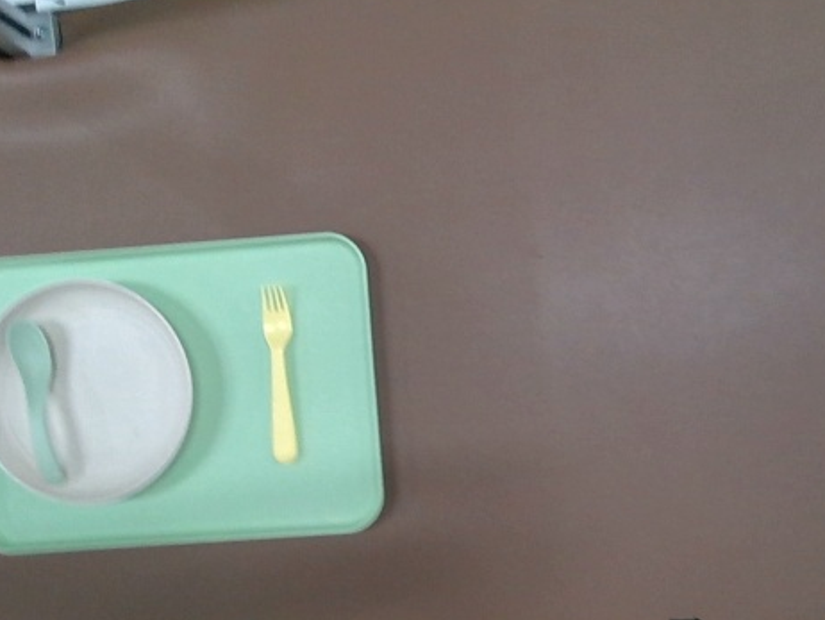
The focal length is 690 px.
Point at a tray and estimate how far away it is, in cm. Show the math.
Pixel: (338, 486)
Edge pixels: (157, 247), (179, 544)
Size in the image = √((179 - 157)² + (544 - 247)²) = 298 px
Real size ≈ 26.9 cm
Distance from the camera = focal length × real size / size in the image = 690 × 26.9 / 298 = 62.3 cm
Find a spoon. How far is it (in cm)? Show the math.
Pixel: (36, 386)
Edge pixels: (24, 323), (60, 481)
Size in the image = √((60 - 24)² + (481 - 323)²) = 162 px
Real size ≈ 14.4 cm
Distance from the camera = focal length × real size / size in the image = 690 × 14.4 / 162 = 61.3 cm
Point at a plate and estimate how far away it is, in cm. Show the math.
Pixel: (124, 397)
Edge pixels: (81, 281), (81, 502)
Size in the image = 502 - 281 = 221 px
Real size ≈ 19.8 cm
Distance from the camera = focal length × real size / size in the image = 690 × 19.8 / 221 = 61.8 cm
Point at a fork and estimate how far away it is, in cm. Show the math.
Pixel: (279, 376)
Edge pixels: (274, 284), (288, 464)
Size in the image = √((288 - 274)² + (464 - 284)²) = 181 px
Real size ≈ 16.1 cm
Distance from the camera = focal length × real size / size in the image = 690 × 16.1 / 181 = 61.4 cm
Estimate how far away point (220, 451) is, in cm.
61.9
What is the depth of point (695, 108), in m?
0.60
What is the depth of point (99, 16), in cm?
61.8
